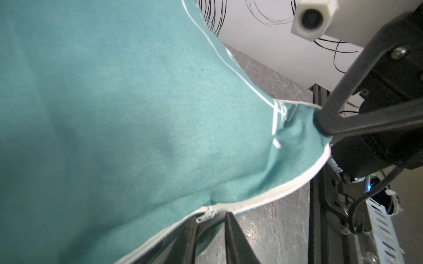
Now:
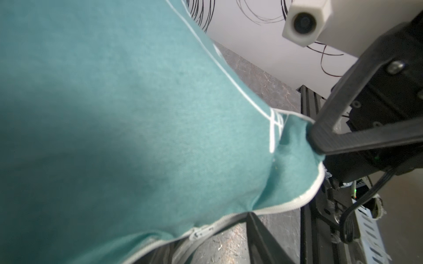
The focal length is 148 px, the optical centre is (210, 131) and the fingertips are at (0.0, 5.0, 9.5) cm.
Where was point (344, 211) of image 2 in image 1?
[353, 202]
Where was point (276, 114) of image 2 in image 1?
[280, 103]
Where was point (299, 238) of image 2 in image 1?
[308, 227]
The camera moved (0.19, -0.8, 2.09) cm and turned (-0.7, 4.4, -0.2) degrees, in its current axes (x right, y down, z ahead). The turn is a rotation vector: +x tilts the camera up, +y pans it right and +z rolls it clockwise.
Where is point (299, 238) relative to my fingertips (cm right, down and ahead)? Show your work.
Match in image 1: (308, 227)
Lens distortion: small
Without the rotation = (308, 227) rotated by (0.7, -4.4, 0.2) degrees = (291, 220)
Shift in y = 220 − 238 = -18 px
Pixels from centre = 220 − 131 = 89 px
Depth = (focal length × move down − pixels from centre × move ahead) / shift = (148 × (-0.8) − 89 × 2.09) / (-18) = (-118.4 − 186.01) / (-18) = -304.41 / (-18) = 16.9 cm
Right of the camera ≈ 10.2 cm
Down from the camera ≈ 11.4 cm
From the fingertips = (right, down, depth) − fingertips = (10.2, 11.4, 16.9) − (0.0, 5.0, 9.5) = (10.2, 6.4, 7.4) cm
Between the fingers? no
